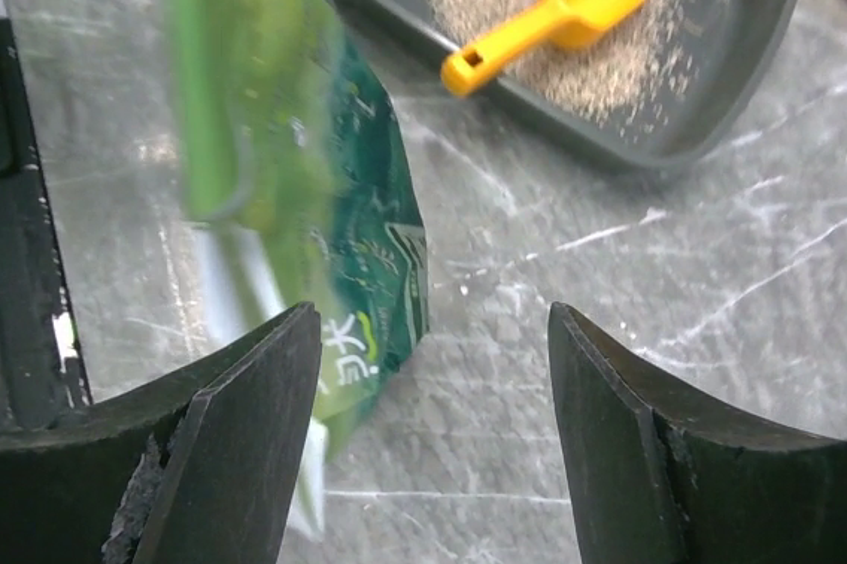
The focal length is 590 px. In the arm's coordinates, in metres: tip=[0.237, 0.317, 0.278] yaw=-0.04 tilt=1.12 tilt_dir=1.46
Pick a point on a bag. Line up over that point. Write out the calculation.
Bag: at (315, 188)
Going straight down, the gripper lands at: (402, 353)
Offset right in the picture ≈ -0.044 m
Offset up in the picture ≈ 0.068 m
Picture right, in the arm's axes = (cos(yaw), sin(yaw)) = (cos(-0.04), sin(-0.04)) = (0.999, -0.040)
Picture up, in the arm's axes = (-sin(yaw), cos(yaw)) = (0.040, 0.999)
Move = offset right · picture right + offset up · picture up = -0.044 · (0.999, -0.040) + 0.068 · (0.040, 0.999) = (-0.041, 0.070) m
New position = tip + move = (0.237, 0.317) + (-0.041, 0.070) = (0.196, 0.387) m
Length of the move = √((-0.041)² + 0.070²) = 0.081 m
Lined up before moving (within 0.02 m)? 0.081 ≥ 0.02, so no
